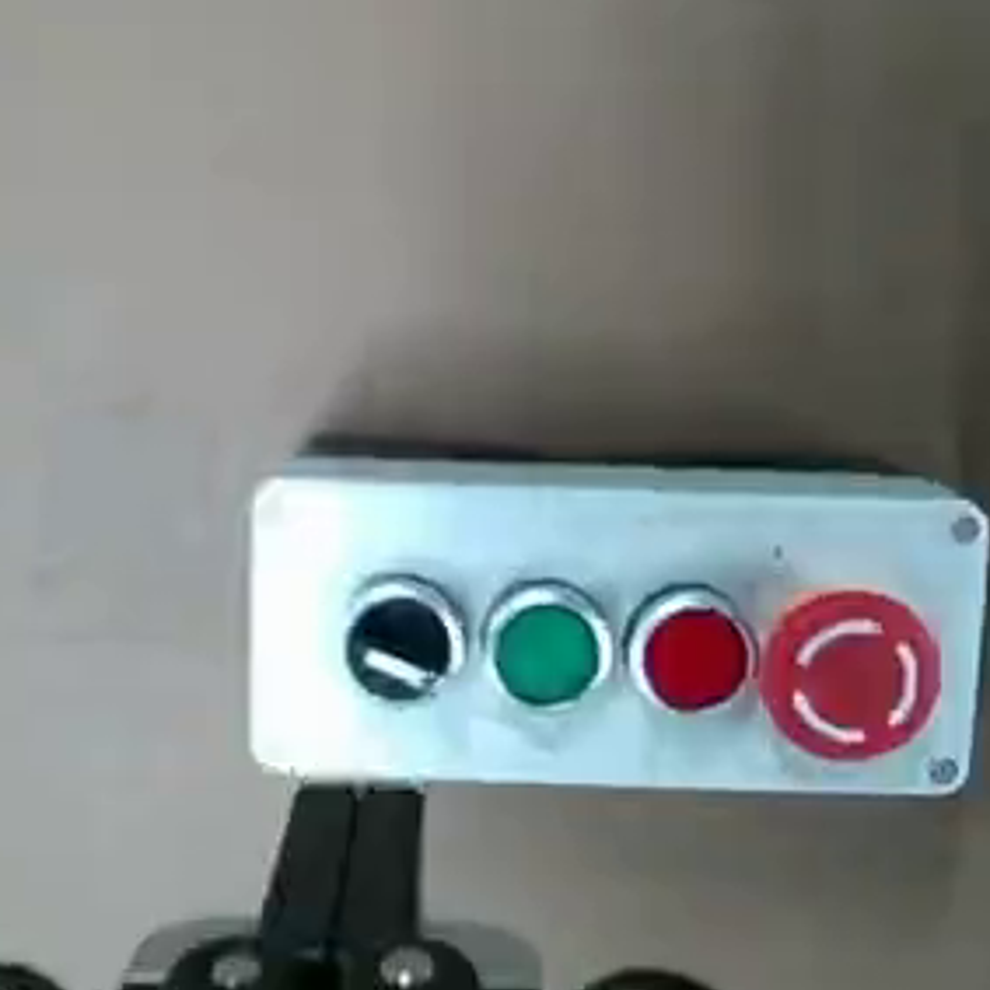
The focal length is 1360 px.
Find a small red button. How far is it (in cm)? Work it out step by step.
Position in the image: (855, 666)
Opposite edges: (764, 676), (939, 676)
Span in pixels = 939 - 764 = 175 px
Physical span ≈ 3.8 cm
Distance from the camera = focal length × physical span / span in pixels = 1360 × 3.8 / 175 = 29.5 cm
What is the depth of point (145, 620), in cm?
38.8
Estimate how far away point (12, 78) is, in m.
0.371
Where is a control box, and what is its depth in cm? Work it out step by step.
Position in the image: (467, 620)
Opposite edges: (249, 616), (980, 636)
Span in pixels = √((980 - 249)² + (636 - 616)²) = 731 px
Physical span ≈ 17.0 cm
Distance from the camera = focal length × physical span / span in pixels = 1360 × 17.0 / 731 = 31.6 cm
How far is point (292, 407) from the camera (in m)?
0.379
